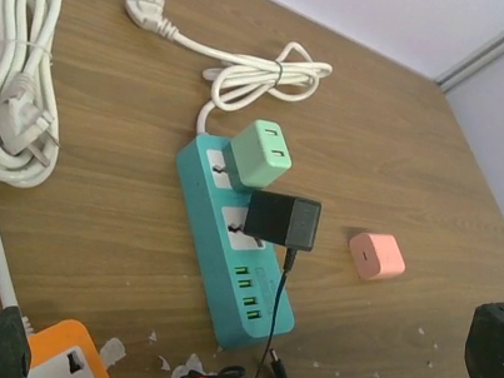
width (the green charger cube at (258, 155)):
49 mm
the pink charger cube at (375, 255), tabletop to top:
28 mm
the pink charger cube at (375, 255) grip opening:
46 mm
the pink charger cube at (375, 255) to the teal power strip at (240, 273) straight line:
173 mm
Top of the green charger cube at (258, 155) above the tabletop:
76 mm
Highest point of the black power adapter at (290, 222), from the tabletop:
87 mm
